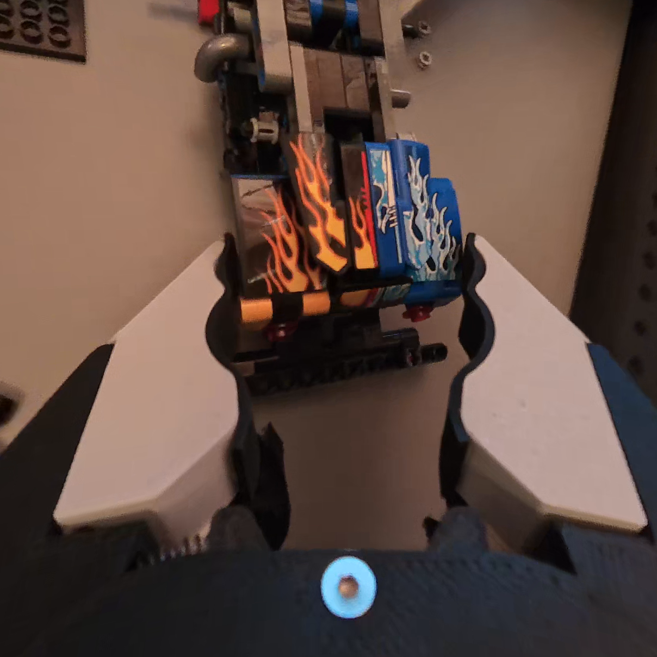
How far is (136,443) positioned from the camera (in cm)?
7.4

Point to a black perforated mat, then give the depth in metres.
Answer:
(655, 213), 0.239 metres

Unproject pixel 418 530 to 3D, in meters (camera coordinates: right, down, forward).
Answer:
(0.037, 0.078, 0.182)

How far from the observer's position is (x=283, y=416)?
167mm

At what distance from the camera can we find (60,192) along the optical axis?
146mm

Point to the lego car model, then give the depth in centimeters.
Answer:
(327,78), 12.0 centimeters

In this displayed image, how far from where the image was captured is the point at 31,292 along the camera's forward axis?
0.462 feet

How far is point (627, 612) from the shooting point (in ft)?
0.172

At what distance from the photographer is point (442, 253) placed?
0.129 meters

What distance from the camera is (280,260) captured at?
11.4cm

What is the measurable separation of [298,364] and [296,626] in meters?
0.102

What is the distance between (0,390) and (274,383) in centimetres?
7.9

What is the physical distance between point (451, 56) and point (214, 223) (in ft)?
0.540

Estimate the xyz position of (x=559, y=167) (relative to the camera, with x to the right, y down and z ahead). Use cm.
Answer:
(13.8, -9.7, 24.3)

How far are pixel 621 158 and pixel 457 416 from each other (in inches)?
10.38

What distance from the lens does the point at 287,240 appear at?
11.5 centimetres
